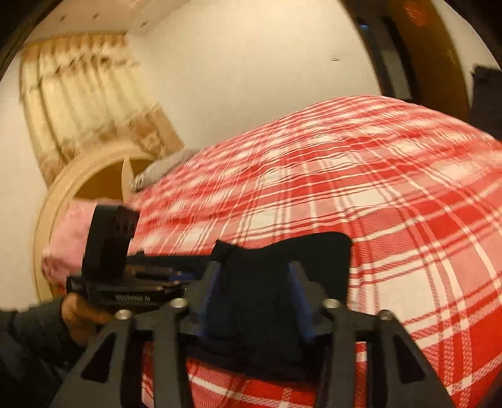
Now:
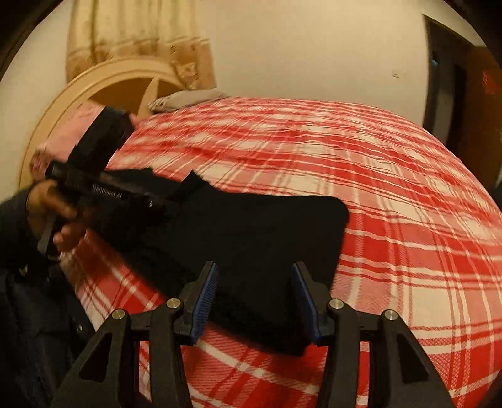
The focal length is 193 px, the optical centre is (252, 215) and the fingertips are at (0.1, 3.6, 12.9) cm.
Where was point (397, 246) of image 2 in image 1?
[358, 245]
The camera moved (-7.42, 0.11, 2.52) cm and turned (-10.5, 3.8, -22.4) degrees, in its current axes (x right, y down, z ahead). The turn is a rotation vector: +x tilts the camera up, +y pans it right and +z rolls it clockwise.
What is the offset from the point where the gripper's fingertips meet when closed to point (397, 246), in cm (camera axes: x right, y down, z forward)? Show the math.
Same point in image 1: (358, 245)
Lens distortion: too large to triangulate
Depth ≈ 16.5 cm
Right of the camera ≈ 15.9 cm
Down from the camera ≈ 3.4 cm
Offset = (right, down, depth) − fingertips = (15.9, 3.4, 16.5) − (0.1, 3.6, 12.9) = (15.8, -0.2, 3.6) cm
Between the fingers? no
